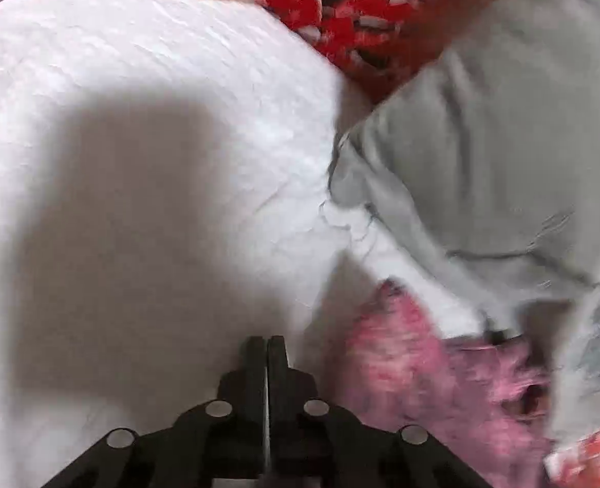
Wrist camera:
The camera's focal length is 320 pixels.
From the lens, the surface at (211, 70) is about 13.4 centimeters away.
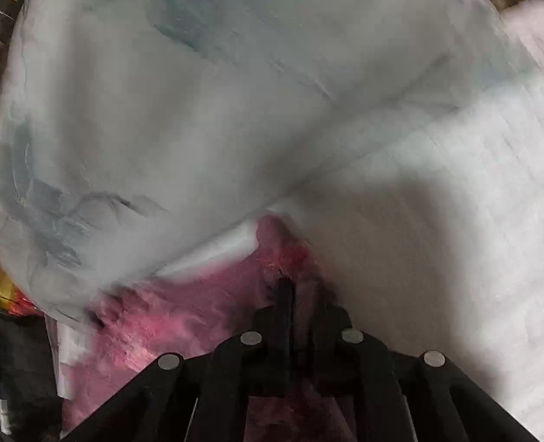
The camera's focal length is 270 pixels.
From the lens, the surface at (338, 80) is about 9.9 centimeters away.
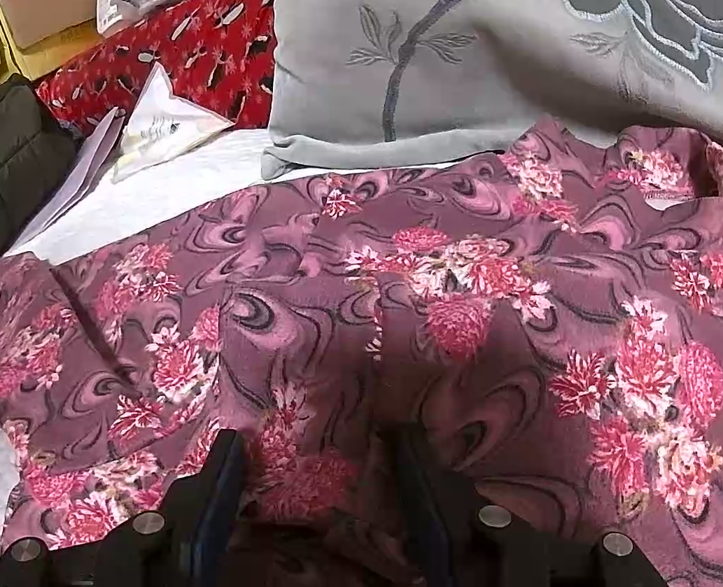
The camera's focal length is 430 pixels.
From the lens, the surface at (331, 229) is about 18.6 centimeters away.
